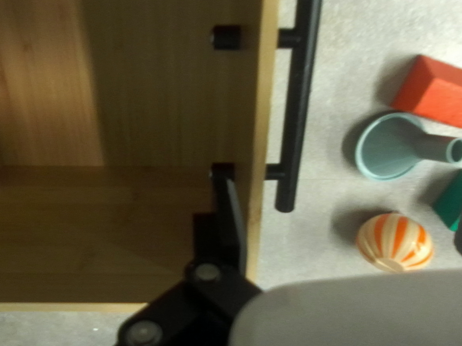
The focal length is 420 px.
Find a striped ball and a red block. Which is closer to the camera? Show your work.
Striped ball: pixel (395, 242), depth ≈ 31.0 cm
Red block: pixel (440, 94), depth ≈ 26.4 cm
Comparison: 26.4 < 31.0
Closer to the camera: red block
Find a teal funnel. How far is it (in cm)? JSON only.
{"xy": [385, 148], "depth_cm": 30.5}
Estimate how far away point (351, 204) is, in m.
0.345
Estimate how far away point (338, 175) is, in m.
0.331
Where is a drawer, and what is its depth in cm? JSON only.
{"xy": [61, 237], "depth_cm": 23.6}
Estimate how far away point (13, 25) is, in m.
0.257
